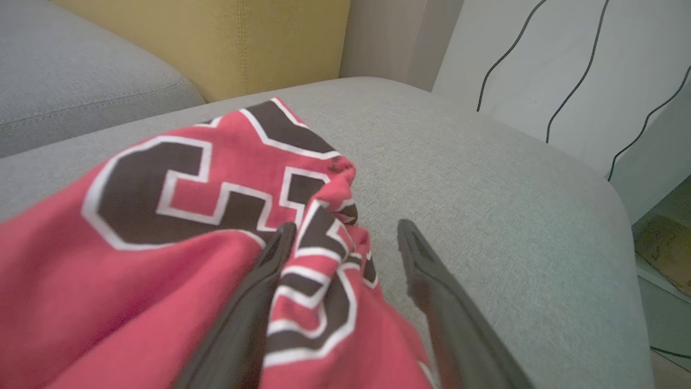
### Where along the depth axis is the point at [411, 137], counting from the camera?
33.8 cm.

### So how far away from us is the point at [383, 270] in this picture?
16.6 cm.

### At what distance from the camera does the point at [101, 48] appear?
46.7 cm.

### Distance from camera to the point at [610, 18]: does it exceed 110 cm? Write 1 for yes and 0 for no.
0

